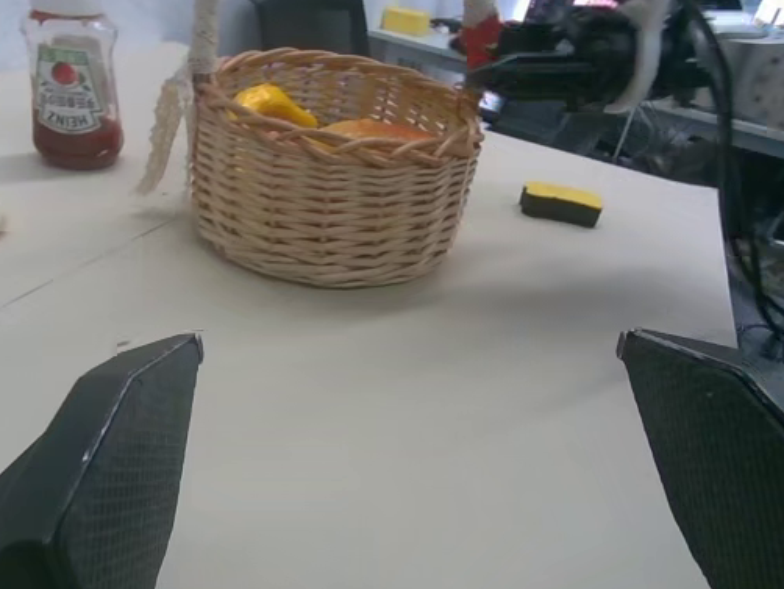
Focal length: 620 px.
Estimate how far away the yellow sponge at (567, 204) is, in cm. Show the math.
Actual size: about 7.3 cm
Edge pixels: (520, 196), (600, 211)
Size in pixels = sqrt((600 - 520)^2 + (211 - 196)^2) = 81 px
Distance from the camera = focal length * actual size / size in pixels = 620 * 7.3 / 81 = 55.9 cm
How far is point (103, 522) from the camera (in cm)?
6.3
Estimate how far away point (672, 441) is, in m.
0.085
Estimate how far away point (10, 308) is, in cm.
32.1
